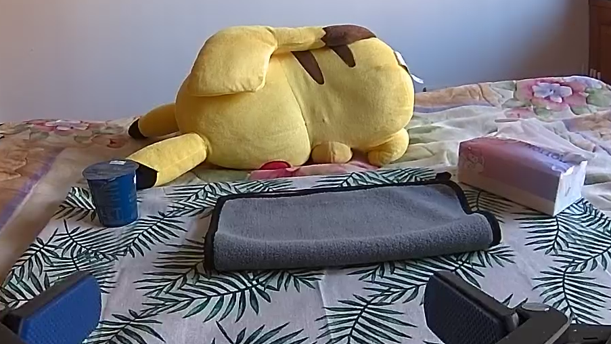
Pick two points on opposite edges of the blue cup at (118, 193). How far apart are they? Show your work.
Real size ≈ 5.3 cm
Edge pixels: (92, 193), (136, 193)
Apparent size = 136 - 92 = 44 px
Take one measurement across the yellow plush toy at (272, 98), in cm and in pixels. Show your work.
Real size ≈ 46.4 cm
Edge pixels: (152, 110), (413, 86)
Apparent size = √((413 - 152)² + (110 - 86)²) = 262 px
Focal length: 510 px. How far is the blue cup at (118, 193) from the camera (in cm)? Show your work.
Distance from the camera = focal length × real size / apparent size = 510 × 5.3 / 44 = 61.4 cm
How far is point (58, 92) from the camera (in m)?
1.829
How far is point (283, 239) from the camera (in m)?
0.503
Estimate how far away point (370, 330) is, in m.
0.375
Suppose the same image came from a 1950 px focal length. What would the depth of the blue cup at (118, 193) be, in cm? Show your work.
Distance from the camera = focal length × real size / apparent size = 1950 × 5.3 / 44 = 234.9 cm
